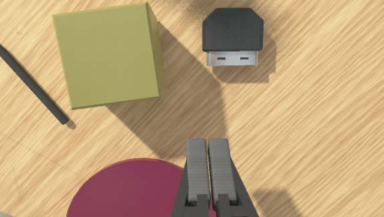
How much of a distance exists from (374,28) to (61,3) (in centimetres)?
16.7

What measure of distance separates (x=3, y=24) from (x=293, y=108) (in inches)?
6.43

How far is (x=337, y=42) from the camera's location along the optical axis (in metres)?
0.147

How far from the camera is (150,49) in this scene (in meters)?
0.107

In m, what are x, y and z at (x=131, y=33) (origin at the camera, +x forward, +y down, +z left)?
(0.105, -0.030, 0.024)

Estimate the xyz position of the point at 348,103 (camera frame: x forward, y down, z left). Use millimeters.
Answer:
(152, -3, -88)

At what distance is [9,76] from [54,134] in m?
0.039

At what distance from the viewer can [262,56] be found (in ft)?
0.481

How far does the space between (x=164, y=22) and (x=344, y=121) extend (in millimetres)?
115

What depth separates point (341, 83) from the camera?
0.150m

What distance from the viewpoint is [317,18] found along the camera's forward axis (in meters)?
0.145

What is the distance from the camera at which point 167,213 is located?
154 millimetres

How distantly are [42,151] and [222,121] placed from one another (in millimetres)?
104

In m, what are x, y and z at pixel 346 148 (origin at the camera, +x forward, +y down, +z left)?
(0.156, 0.023, -0.090)

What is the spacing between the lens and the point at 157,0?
0.140 metres

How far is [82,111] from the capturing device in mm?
148

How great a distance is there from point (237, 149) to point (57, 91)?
10.6 cm

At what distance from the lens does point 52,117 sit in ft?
0.484
